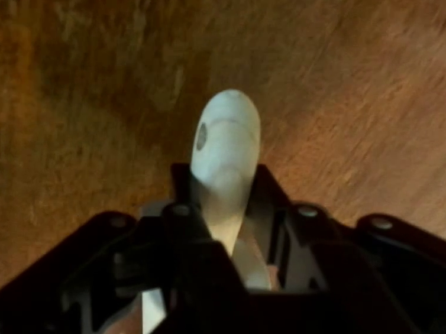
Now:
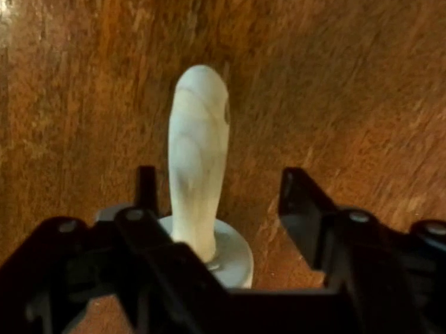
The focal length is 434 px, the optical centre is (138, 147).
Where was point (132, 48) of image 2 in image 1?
[63, 62]
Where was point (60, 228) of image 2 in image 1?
on the gripper
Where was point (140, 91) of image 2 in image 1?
[75, 111]
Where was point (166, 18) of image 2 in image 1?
[107, 20]
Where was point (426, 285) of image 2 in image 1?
on the gripper
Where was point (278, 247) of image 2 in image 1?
hidden
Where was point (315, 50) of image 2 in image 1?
[277, 44]
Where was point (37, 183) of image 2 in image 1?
out of view
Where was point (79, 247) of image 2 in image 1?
on the gripper
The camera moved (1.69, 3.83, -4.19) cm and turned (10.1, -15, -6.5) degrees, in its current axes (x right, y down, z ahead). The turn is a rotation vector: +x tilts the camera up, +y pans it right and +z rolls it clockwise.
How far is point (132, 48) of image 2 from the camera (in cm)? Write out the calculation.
Same point in image 1: (63, 62)
Lens distortion: small
Corrected for the turn = (63, 62) rotated by (-10.1, 15, 6.5) degrees = (183, 139)
Disparity in y = 139 - 48 = 91 px
Pixels from centre = 139 - 147 = -8 px
Depth = (focal length · move down - pixels from centre · move ahead) / disparity = (434 · 3.83 - (-8) · (-4.19)) / 91 = (1662.22 - 33.52) / 91 = 1628.7 / 91 = 17.9 cm
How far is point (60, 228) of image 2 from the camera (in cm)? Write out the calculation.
Same point in image 1: it moves with the camera, so can't triangulate
Depth ≈ 11.4 cm
